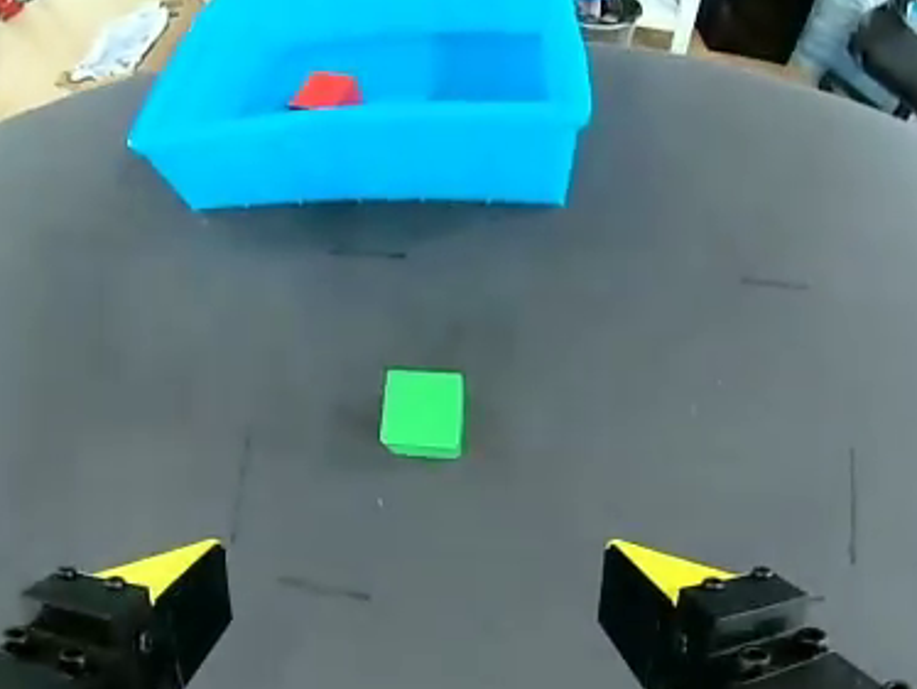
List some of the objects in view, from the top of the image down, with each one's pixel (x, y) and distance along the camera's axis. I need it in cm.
red block: [319, 91]; 25.6 cm
green cube: [422, 410]; 19.3 cm

